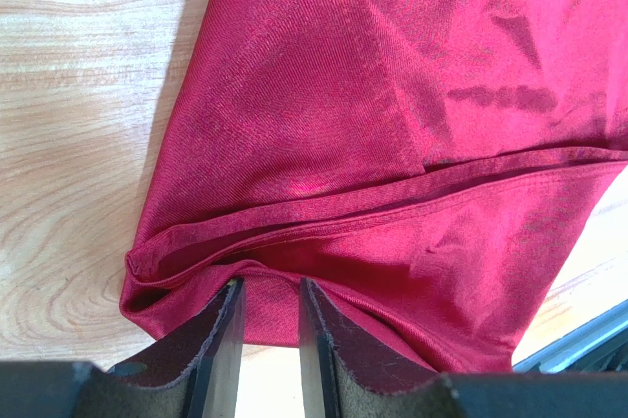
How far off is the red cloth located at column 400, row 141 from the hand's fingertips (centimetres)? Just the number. 7.7
